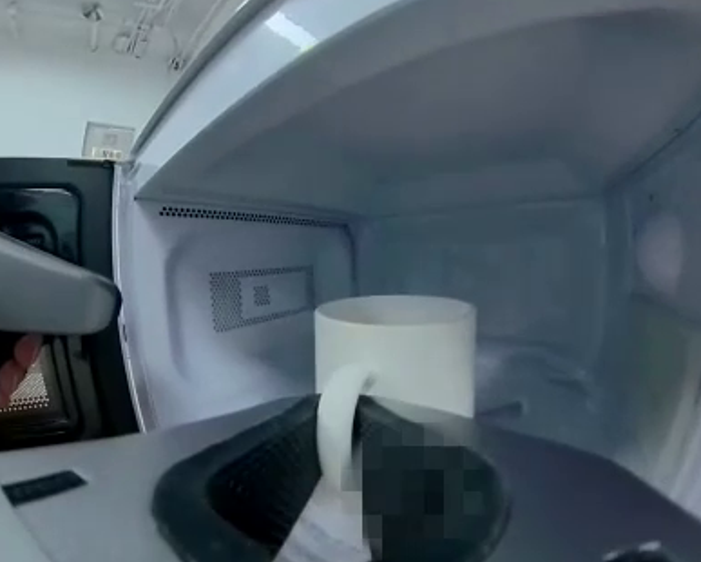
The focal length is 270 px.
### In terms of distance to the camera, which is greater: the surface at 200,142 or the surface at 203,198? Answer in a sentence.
Of the surface at 200,142 and the surface at 203,198, the more distant from the viewpoint is the surface at 203,198.

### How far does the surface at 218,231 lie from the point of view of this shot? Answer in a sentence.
The surface at 218,231 has a depth from the camera of 21.0cm.

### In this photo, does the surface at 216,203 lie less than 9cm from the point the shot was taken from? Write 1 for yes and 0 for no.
0

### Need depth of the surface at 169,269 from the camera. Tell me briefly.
The surface at 169,269 is at a depth of 17.3cm.

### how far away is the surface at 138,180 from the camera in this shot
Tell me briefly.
The camera depth at the surface at 138,180 is 13.3cm.

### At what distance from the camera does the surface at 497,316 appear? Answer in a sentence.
By my estimate, the surface at 497,316 is 26.3cm from the camera.

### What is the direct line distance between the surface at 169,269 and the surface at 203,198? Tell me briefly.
The surface at 169,269 and the surface at 203,198 are 5.7cm apart.

